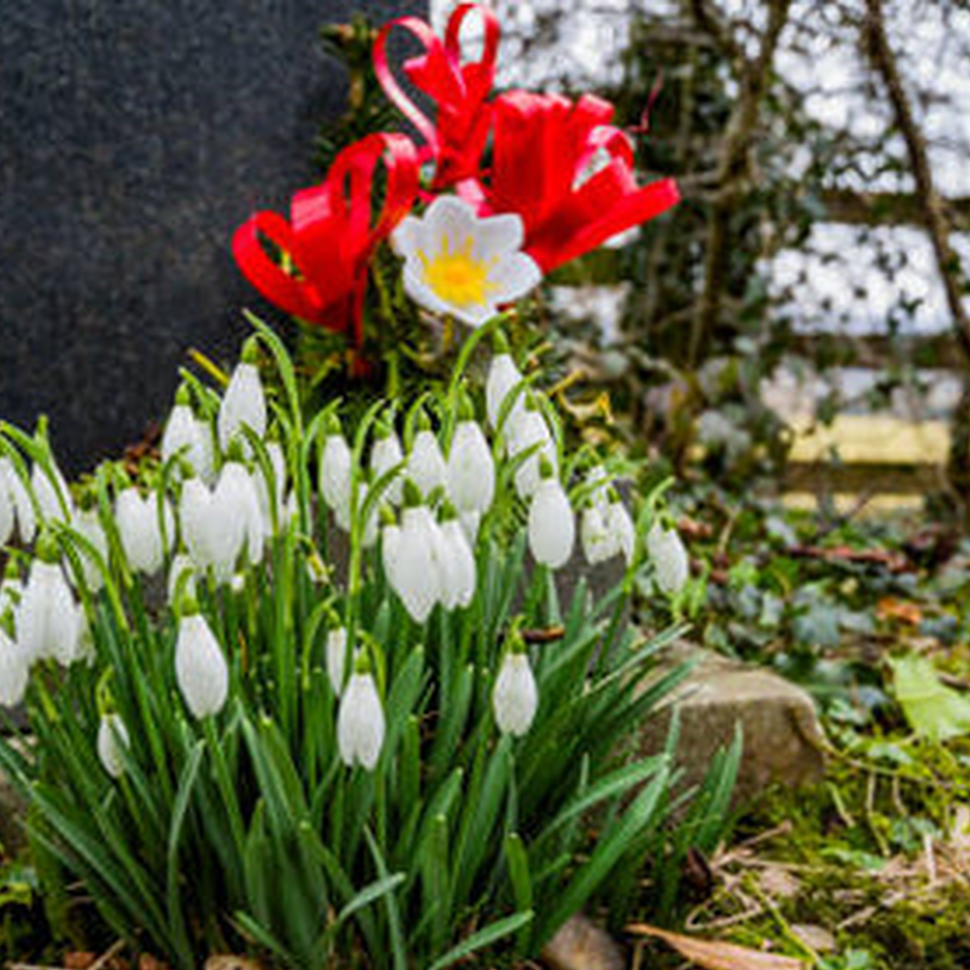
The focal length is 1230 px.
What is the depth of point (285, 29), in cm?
54.9
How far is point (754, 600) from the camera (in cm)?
57.8
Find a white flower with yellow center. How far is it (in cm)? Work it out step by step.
Location: (463, 260)
Opposite edges: (390, 236), (537, 285)
Span in the image = sqrt((537 - 390)^2 + (285 - 236)^2) = 155 px
Physical span: about 4.8 cm
Distance = focal length * physical span / span in the image = 1230 * 4.8 / 155 = 38.1 cm
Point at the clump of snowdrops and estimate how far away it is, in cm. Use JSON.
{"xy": [323, 674], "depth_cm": 31.2}
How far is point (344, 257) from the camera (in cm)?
39.3
